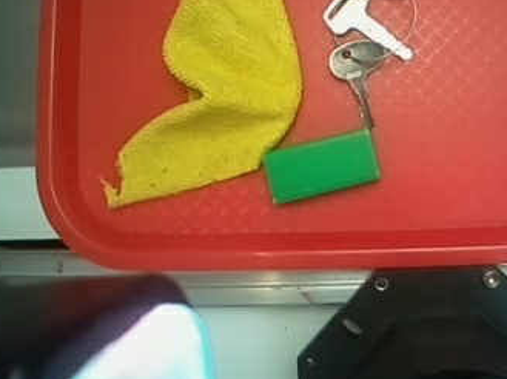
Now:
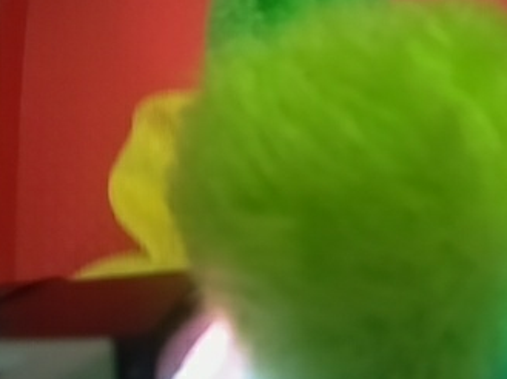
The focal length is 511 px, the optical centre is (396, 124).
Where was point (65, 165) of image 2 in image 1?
[123, 43]
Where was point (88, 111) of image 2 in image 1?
out of view
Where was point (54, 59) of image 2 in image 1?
out of view
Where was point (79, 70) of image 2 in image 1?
out of view
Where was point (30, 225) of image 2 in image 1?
[92, 97]
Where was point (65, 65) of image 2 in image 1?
out of view
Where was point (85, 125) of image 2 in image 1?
[139, 9]
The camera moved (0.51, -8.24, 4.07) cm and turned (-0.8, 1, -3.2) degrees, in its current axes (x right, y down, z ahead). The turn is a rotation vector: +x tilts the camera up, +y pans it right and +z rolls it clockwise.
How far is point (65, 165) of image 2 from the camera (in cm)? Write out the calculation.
Same point in image 1: (123, 43)
Lens distortion: too large to triangulate
Depth by eye ≈ 25.3 cm
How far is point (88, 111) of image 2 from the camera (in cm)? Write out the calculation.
Same point in image 1: out of view, so can't triangulate
Depth by eye ≈ 25.5 cm
